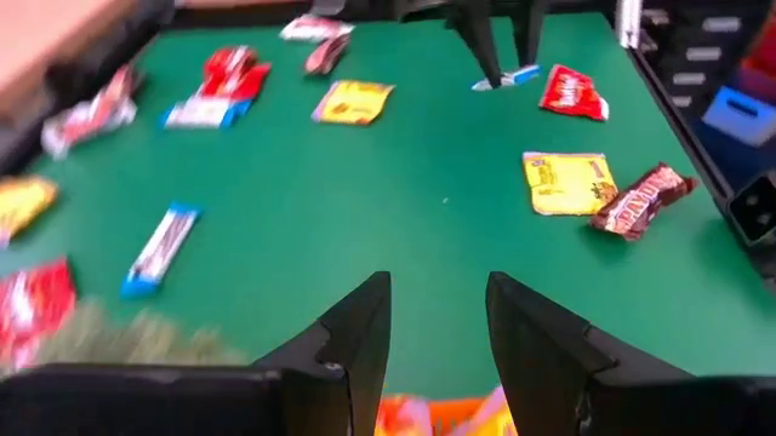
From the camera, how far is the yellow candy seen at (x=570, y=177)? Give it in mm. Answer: 362 millimeters
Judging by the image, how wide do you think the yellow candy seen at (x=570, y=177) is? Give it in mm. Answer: 75 millimeters
